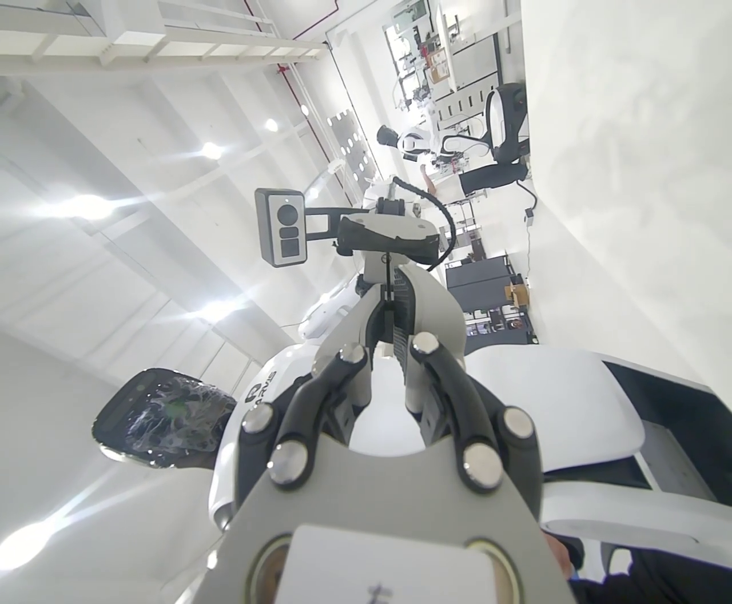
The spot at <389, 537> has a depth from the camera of 0.05m.
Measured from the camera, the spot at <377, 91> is 5.64m away.
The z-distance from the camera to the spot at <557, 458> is 0.30m.
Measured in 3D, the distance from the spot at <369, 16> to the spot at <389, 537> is 7.13m.
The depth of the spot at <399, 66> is 5.23m.
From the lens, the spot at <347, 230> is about 0.17m away.
